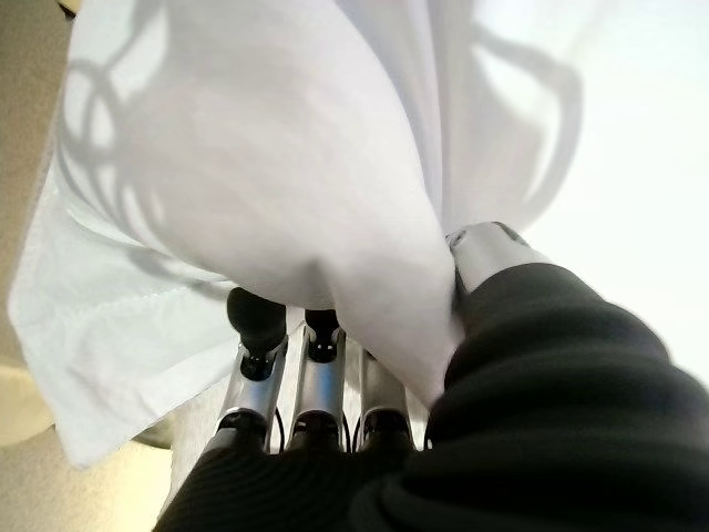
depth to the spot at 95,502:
35.9 cm
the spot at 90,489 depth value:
36.0 cm
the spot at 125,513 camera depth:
35.8 cm
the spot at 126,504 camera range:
35.9 cm
